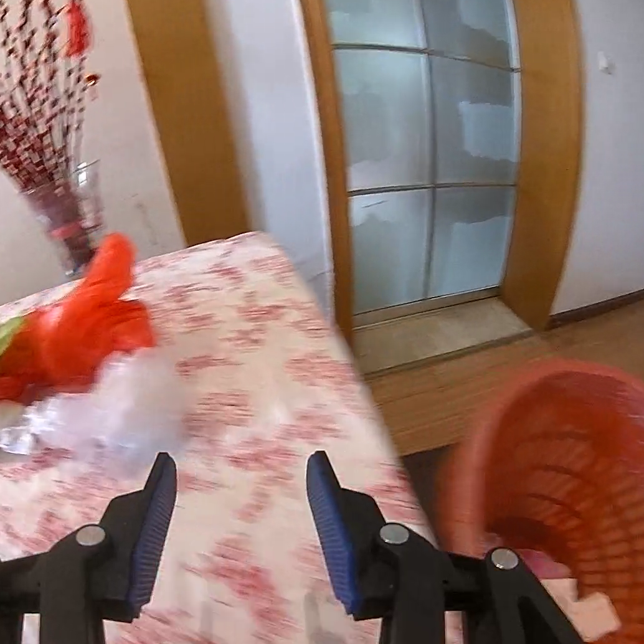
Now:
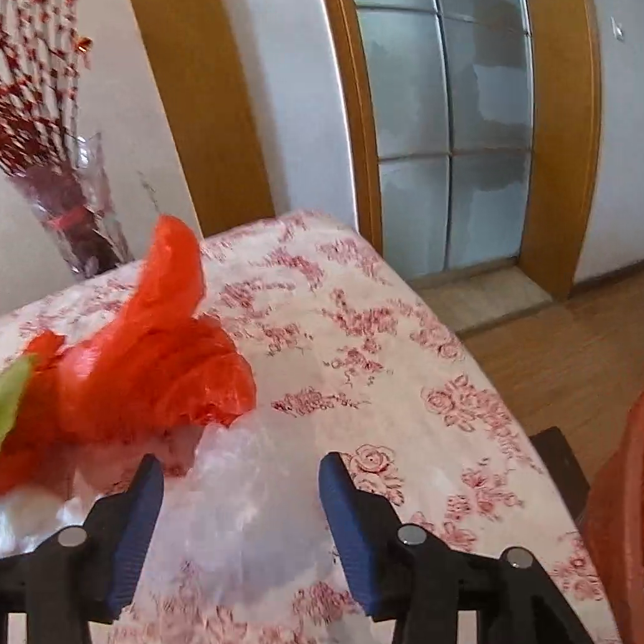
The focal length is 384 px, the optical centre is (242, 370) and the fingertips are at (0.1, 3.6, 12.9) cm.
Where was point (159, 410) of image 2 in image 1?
[96, 353]
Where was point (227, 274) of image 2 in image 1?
[175, 280]
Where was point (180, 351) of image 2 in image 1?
[114, 316]
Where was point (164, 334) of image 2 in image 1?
[108, 307]
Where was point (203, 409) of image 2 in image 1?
[120, 350]
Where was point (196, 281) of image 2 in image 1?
[126, 273]
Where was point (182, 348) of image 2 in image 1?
[116, 314]
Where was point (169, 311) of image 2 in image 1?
[110, 289]
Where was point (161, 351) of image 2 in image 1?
[102, 316]
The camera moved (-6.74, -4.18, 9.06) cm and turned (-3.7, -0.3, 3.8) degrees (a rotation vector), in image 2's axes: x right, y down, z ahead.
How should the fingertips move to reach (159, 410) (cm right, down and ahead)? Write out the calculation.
Match in image 1: (96, 353)
Lens distortion: small
With the camera's turn undone = (96, 353) rotated by (3.7, 0.3, -3.8) degrees = (96, 338)
Parallax in y = 338 - 410 = -72 px
Pixels from centre = 338 - 370 = -32 px
Depth = (focal length * move down - pixels from centre * move ahead) / parallax = (384 * (-4.18) - (-32) * 9.06) / (-72) = (-1605.12 - (-289.92)) / (-72) = -1315.2 / (-72) = 18.3 cm
Right of the camera = (x - centre x) * depth / focal length = (159 - 242) * 18.3 / 384 = -4.0 cm
Down from the camera = (y - centre y) * depth / focal length = (410 - 370) * 18.3 / 384 = 1.9 cm
From the fingertips = (right, down, depth) - fingertips = (-4.0, 1.9, 18.3) - (0.1, 3.6, 12.9) = (-4.1, -1.7, 5.4) cm
Between the fingers? no
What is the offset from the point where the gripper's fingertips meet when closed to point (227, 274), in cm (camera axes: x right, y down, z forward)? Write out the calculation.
Match in image 1: (175, 280)
Lens distortion: small
With the camera's turn undone = (175, 280) rotated by (3.7, 0.3, -3.8) degrees = (169, 258)
Parallax in x = 169 - 227 = -58 px
Pixels from centre = 169 - 242 = -73 px
Depth = (focal length * move right - pixels from centre * move ahead) / parallax = (384 * (-6.74) - (-73) * 9.06) / (-58) = (-2588.16 - (-661.38)) / (-58) = -1926.78 / (-58) = 33.2 cm
Right of the camera = (x - centre x) * depth / focal length = (227 - 242) * 33.2 / 384 = -1.3 cm
Down from the camera = (y - centre y) * depth / focal length = (274 - 370) * 33.2 / 384 = -8.3 cm
From the fingertips = (right, down, depth) - fingertips = (-1.3, -8.3, 33.2) - (0.1, 3.6, 12.9) = (-1.4, -11.9, 20.3) cm
Between the fingers? no
